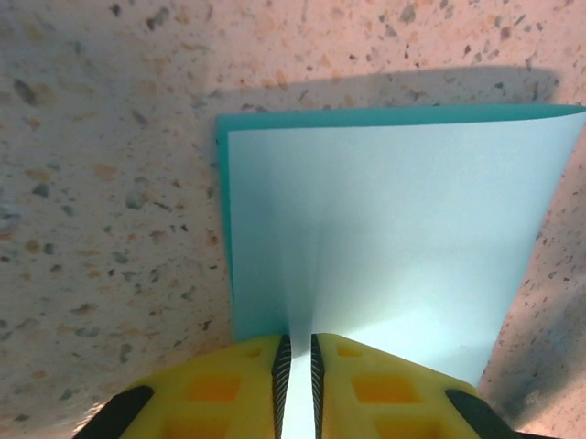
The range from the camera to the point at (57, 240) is 6.1 cm.
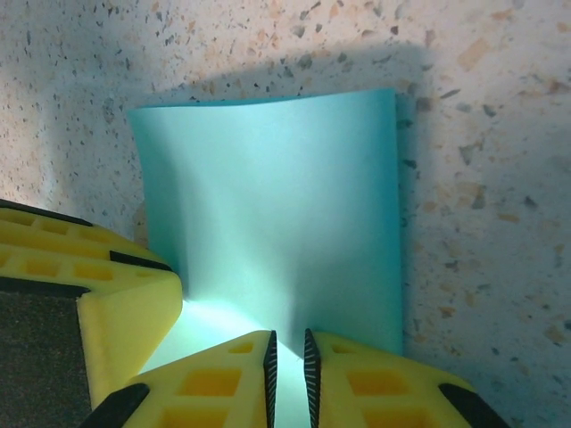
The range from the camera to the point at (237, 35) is 8.9 cm.
